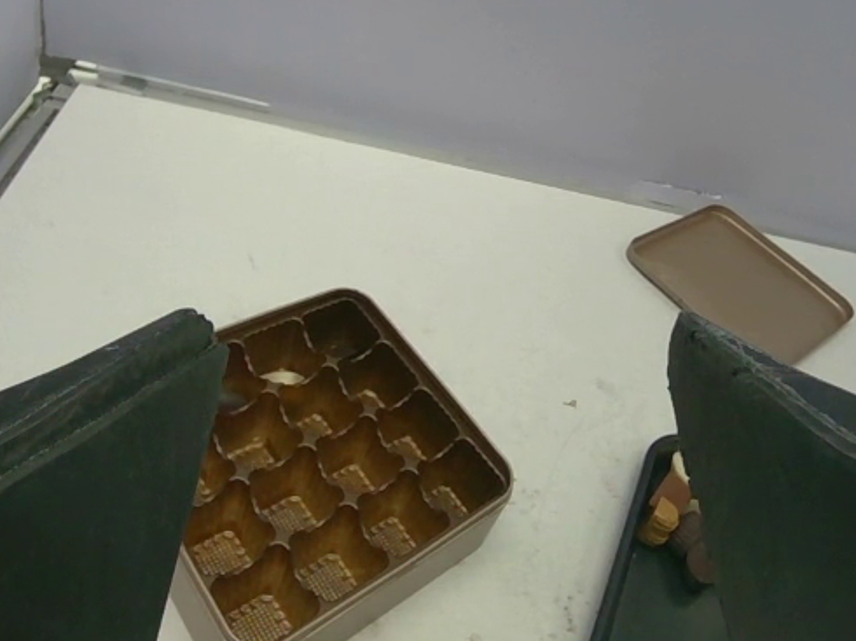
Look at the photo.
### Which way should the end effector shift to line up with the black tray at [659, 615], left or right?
right

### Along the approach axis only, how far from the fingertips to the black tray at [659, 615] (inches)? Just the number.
1.4

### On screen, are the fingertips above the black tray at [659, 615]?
yes

